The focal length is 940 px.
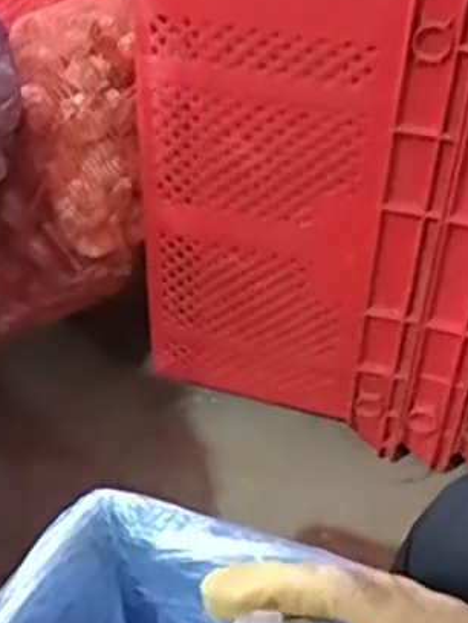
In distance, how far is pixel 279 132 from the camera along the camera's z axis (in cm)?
93.5

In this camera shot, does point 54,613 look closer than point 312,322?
Yes

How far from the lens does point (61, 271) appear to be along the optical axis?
3.665ft

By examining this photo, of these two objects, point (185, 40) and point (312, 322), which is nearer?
point (185, 40)

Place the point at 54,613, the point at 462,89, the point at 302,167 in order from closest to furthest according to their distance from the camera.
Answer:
the point at 54,613 < the point at 462,89 < the point at 302,167

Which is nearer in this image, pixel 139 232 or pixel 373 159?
pixel 373 159

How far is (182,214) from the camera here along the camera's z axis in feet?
3.387

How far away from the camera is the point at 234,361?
1.167 m

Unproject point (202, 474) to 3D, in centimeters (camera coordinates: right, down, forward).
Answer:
(-3.9, 20.5, 117.6)

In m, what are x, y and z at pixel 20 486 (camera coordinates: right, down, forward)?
(-0.251, 0.207, 1.107)

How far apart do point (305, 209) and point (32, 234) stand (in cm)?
31.4

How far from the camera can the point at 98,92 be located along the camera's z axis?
1.032 m

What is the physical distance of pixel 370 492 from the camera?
1.177 metres

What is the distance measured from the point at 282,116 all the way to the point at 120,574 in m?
0.458

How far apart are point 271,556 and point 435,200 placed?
1.356 ft

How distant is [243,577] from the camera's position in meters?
0.366

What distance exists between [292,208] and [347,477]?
38.3cm

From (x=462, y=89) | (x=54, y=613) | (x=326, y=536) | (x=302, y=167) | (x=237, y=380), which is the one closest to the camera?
(x=54, y=613)

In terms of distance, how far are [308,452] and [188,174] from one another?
1.319 ft

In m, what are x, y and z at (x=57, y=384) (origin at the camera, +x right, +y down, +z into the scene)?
(-0.232, 0.096, 1.242)

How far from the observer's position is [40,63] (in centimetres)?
107.7

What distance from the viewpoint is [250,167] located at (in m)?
0.971

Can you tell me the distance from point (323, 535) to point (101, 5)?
2.236ft
